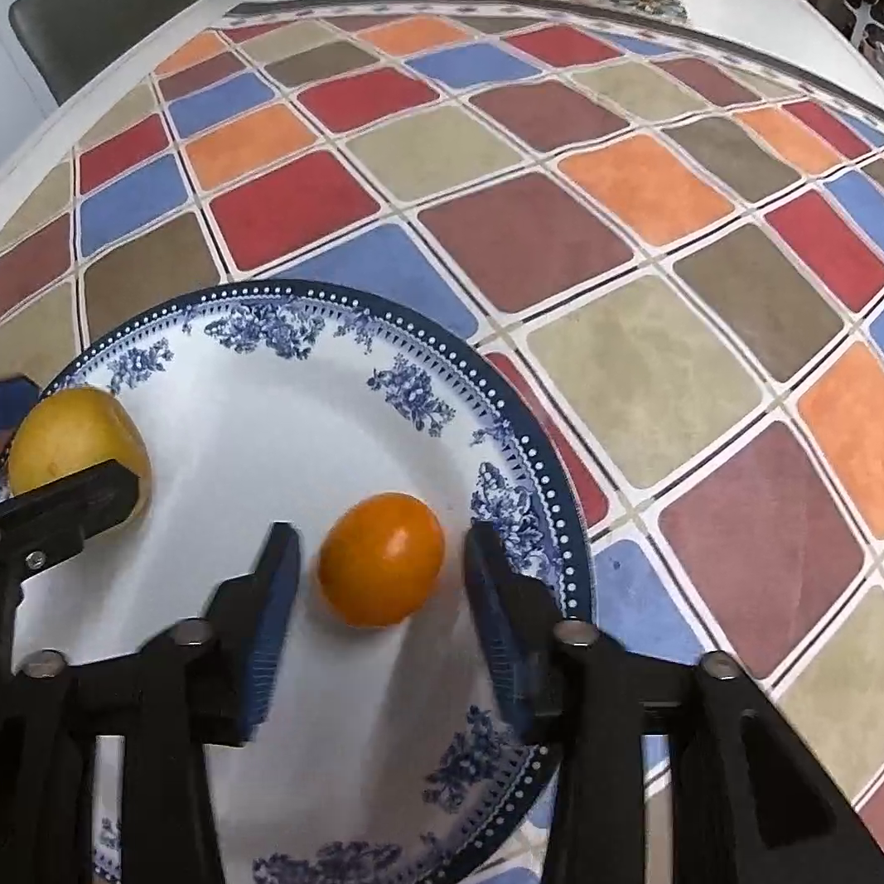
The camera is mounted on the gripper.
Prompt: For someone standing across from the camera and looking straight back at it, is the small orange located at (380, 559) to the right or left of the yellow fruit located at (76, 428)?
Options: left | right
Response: left

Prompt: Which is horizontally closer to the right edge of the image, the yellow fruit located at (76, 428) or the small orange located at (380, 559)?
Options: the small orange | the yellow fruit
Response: the small orange

